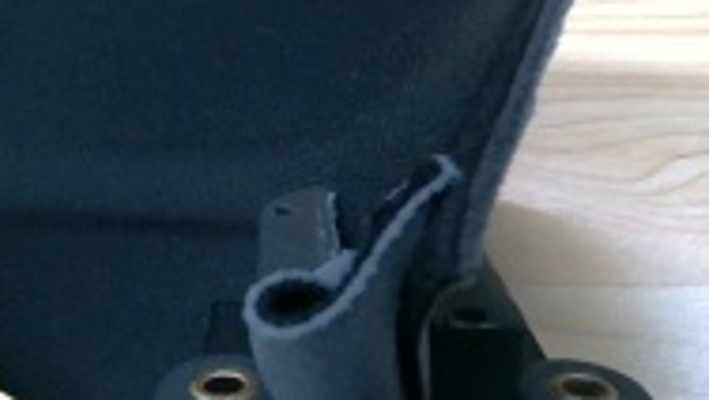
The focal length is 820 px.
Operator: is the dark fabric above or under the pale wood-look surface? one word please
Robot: above
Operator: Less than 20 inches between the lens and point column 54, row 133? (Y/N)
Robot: Y
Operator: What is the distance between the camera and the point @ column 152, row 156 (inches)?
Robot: 8.0
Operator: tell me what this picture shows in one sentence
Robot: a blurry close-up of dark blue-grey fabric with a curled, light-edged strip, a grey tab and two metal-ringed holes, over a pale wood-look surface.
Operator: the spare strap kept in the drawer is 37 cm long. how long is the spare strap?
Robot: 37 cm
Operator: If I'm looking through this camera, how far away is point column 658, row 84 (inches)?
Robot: 9.2
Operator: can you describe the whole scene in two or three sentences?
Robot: dark, felt-like material fills most of the view, with a strip of it curling into a loop near the middle beside a grey tab. two round dark pieces with brassy rings sit along the bottom edge. a light wood-grain surface shows on the right.
